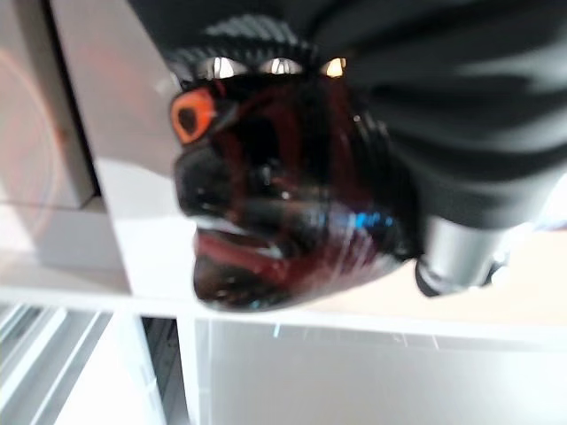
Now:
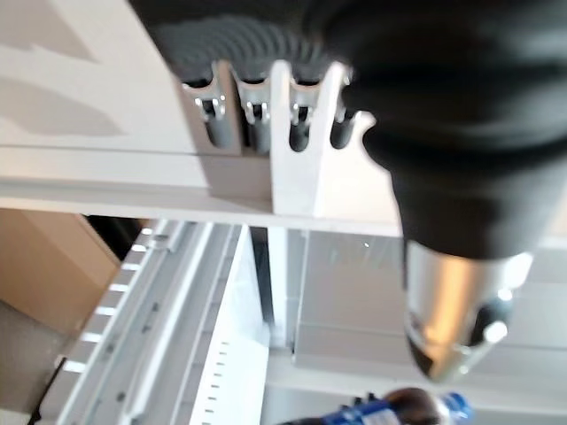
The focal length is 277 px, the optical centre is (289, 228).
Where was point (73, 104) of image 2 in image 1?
out of view
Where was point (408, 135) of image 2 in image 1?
on the gripper
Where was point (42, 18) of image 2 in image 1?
out of view
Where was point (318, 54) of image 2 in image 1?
on the gripper
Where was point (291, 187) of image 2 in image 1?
[148, 258]
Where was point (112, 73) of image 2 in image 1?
out of view
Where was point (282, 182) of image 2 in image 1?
[133, 251]
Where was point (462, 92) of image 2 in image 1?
on the gripper
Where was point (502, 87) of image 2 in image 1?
on the gripper
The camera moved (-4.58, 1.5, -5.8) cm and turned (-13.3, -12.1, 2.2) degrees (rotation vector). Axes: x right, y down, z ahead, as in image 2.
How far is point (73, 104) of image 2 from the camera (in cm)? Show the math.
Same point in image 1: out of view, so can't triangulate
Estimated depth ≈ 22.3 cm
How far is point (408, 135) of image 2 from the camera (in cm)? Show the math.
Same point in image 1: it moves with the camera, so can't triangulate
Estimated depth ≈ 5.9 cm
